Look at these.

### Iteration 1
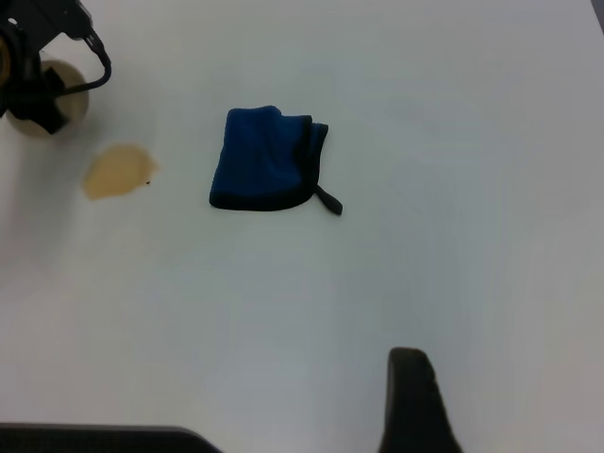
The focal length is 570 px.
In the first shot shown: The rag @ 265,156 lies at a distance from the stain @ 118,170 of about 0.155 m.

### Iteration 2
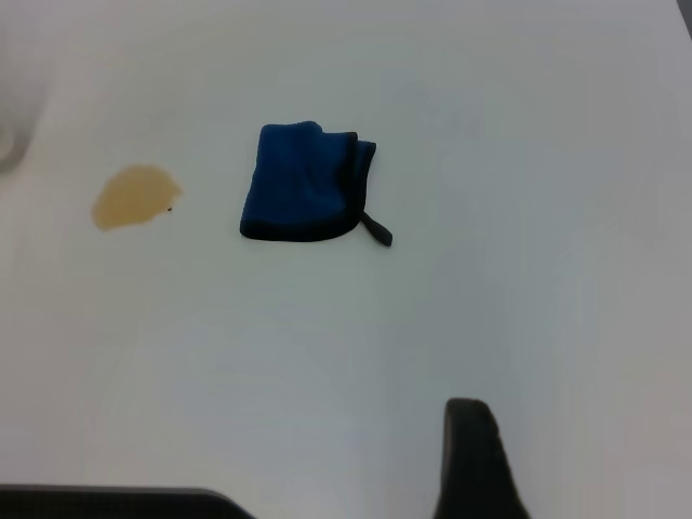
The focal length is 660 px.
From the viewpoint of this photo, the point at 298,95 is 0.659 m away.
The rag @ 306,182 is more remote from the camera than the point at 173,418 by 0.100 m.
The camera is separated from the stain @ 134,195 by 0.601 m.
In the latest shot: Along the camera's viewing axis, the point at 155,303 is 0.541 m out.
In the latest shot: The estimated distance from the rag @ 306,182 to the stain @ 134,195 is 0.158 m.
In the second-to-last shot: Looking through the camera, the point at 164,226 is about 0.562 m away.
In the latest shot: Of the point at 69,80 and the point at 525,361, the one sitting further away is the point at 69,80.
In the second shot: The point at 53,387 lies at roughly 0.507 m from the camera.
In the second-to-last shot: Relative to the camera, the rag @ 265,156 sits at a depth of 0.590 m.
